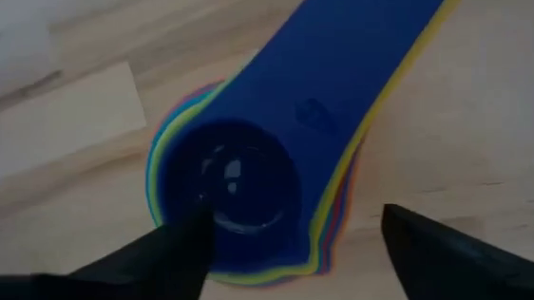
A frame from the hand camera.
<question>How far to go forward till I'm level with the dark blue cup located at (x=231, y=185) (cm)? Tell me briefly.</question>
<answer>Approximately 1.8 centimeters.</answer>
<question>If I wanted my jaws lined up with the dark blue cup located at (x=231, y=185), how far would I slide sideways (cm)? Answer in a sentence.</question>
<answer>It comes to 2.8 centimeters to the left.</answer>
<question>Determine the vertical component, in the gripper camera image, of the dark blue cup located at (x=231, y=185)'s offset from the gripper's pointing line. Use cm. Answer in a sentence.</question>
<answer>Jog 0.5 centimeters up.</answer>
